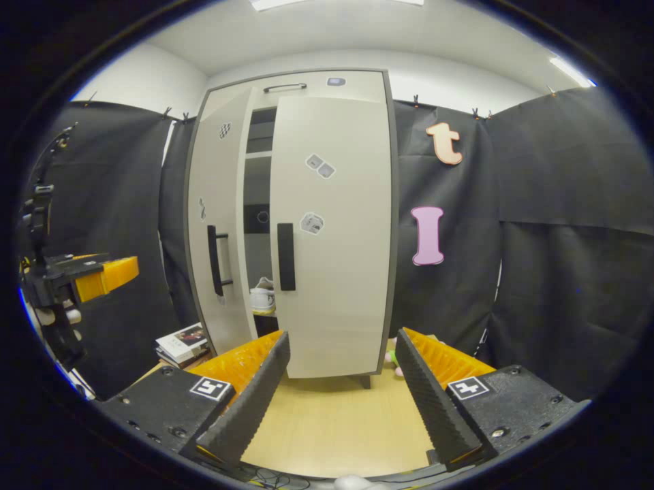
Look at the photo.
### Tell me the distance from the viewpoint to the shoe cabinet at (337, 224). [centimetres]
42.5 cm

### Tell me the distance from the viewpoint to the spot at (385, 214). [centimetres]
44.4 cm

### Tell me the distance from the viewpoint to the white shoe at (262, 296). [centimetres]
50.5 cm

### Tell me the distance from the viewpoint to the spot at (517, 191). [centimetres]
72.8 cm

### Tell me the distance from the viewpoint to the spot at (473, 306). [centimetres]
97.2 cm

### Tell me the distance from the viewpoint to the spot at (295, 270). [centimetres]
42.7 cm

